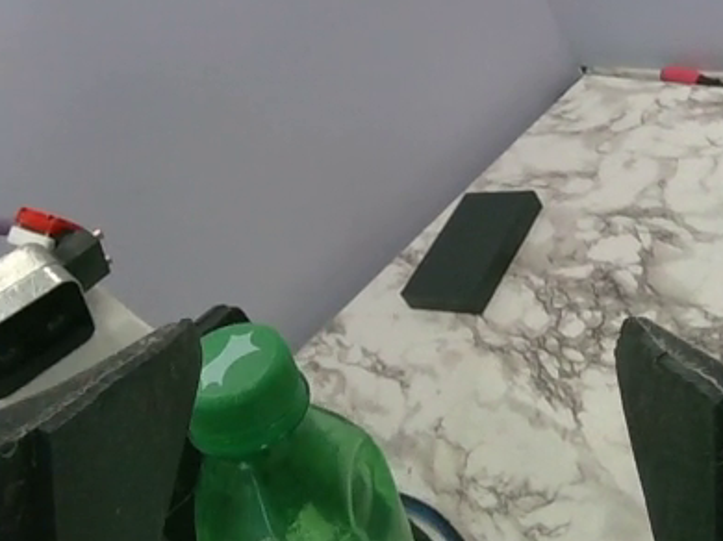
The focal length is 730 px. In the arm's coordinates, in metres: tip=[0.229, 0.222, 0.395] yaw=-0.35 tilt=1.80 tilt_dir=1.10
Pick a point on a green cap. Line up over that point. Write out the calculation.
Green cap: at (253, 390)
Going straight down, the gripper lands: below the picture
Error right in the picture ≈ -0.045 m
Error up in the picture ≈ 0.010 m
Picture right, in the arm's axes = (cos(yaw), sin(yaw)) = (cos(-0.35), sin(-0.35)) = (0.939, -0.343)
Picture up, in the arm's axes = (-sin(yaw), cos(yaw)) = (0.343, 0.939)
Move = error right × picture right + error up × picture up = -0.045 × (0.939, -0.343) + 0.010 × (0.343, 0.939) = (-0.039, 0.025) m
New position = tip + move = (0.229, 0.222) + (-0.039, 0.025) = (0.190, 0.247) m
Length of the move = √((-0.039)² + 0.025²) = 0.046 m
Lined up already (within 0.02 m)? 0.046 ≥ 0.02, so no
